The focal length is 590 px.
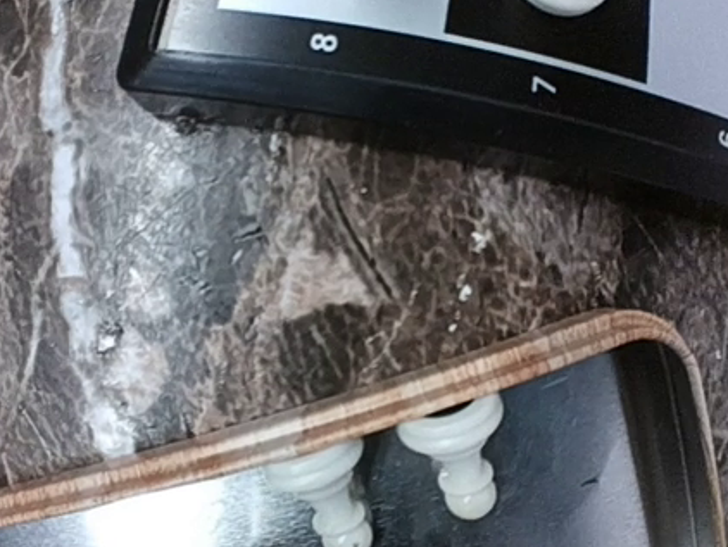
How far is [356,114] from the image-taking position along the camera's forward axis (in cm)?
7.9

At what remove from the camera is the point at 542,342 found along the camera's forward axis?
86 millimetres

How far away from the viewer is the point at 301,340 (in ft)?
0.312

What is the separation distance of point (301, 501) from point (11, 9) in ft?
0.354

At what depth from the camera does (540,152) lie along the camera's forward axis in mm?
80

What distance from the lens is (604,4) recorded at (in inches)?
3.11

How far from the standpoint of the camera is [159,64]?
79 mm

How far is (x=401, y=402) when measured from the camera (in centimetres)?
8.4

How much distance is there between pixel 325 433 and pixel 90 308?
0.046 meters

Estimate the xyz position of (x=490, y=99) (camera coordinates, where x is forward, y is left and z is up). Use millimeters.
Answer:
(79, -18, 24)

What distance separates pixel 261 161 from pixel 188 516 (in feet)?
0.203

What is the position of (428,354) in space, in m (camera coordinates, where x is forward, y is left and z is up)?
(0.095, -0.011, -0.013)

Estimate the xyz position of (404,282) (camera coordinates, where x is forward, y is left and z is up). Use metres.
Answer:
(0.095, -0.007, -0.001)

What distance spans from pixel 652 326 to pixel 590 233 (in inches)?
0.74

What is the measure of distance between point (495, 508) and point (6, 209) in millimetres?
102

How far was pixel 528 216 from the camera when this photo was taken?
95 millimetres

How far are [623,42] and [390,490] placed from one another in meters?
0.080

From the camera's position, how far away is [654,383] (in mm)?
93
